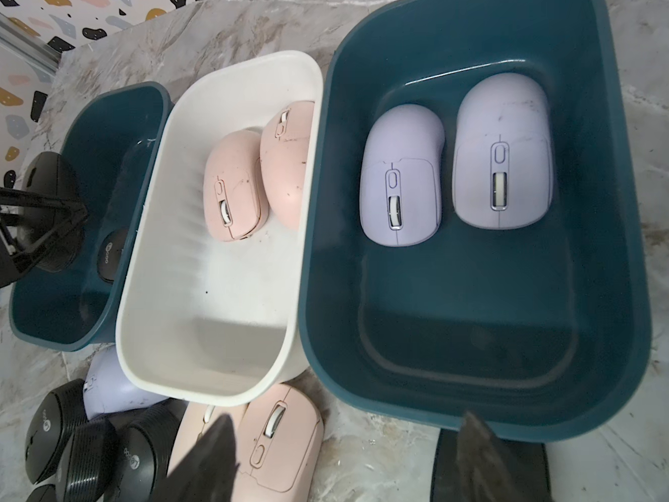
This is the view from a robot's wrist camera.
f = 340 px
Could the gripper sweep through the whole right half of the photo and hit the part of the teal bin at pixel (501, 324)?
[A] no
[B] yes
B

Asked to hand over the right-hand one of the two as seen in the picture, which would you give, the black mouse at pixel (111, 248) or the pink mouse at pixel (235, 202)?
[A] the black mouse
[B] the pink mouse
B

If arms enter from the left and right edges of the photo and the nearer arm always does the grasp, should the left arm take the black mouse at pixel (111, 248)?
[A] yes
[B] no
A

If you stood behind the camera looking the way it points, which hand would be on the side of the teal bin at pixel (501, 324): left or right?
[A] left
[B] right
B

